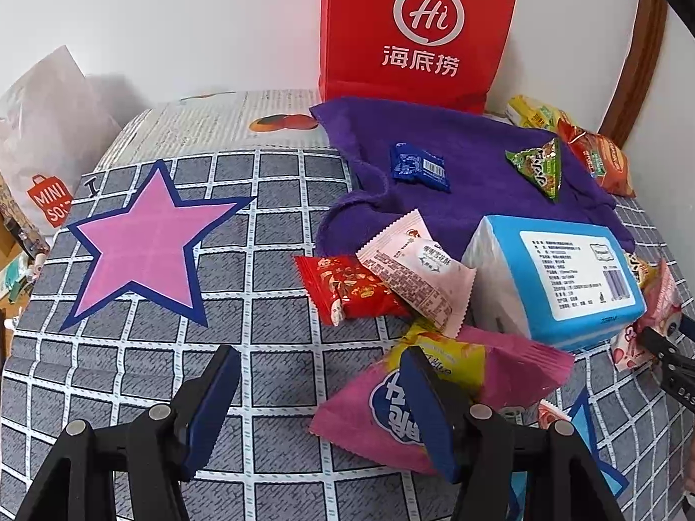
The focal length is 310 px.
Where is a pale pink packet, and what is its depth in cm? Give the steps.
Position in the image: (418, 270)
Edge pixels: (382, 230), (465, 313)
Size in pixels = √((465 − 382)² + (313 − 230)²) = 117 px
Physical size ≈ 7.2 cm
Distance = focal length × physical size ÷ size in pixels = 310 × 7.2 ÷ 117 = 19.1 cm
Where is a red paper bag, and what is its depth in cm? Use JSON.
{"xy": [415, 20], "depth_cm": 24.1}
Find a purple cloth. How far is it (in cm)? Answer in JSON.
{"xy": [475, 175], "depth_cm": 28.6}
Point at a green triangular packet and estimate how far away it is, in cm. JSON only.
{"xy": [538, 168], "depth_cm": 26.9}
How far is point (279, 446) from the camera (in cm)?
14.5
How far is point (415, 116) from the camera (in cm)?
31.3
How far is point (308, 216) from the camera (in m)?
0.241
